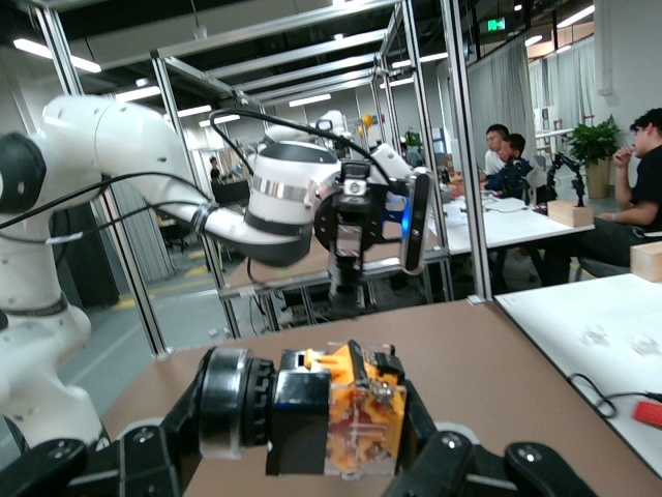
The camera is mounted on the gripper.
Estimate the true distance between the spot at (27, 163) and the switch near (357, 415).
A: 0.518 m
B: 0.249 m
A

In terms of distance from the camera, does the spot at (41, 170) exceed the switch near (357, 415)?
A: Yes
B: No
A

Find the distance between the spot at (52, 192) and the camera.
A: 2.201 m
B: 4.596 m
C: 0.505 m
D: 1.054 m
C

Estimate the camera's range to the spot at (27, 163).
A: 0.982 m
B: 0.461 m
B

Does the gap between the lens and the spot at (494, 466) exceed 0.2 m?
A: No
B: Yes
A

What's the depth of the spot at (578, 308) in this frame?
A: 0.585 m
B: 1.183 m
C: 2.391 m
B

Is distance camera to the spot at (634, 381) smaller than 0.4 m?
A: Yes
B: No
B

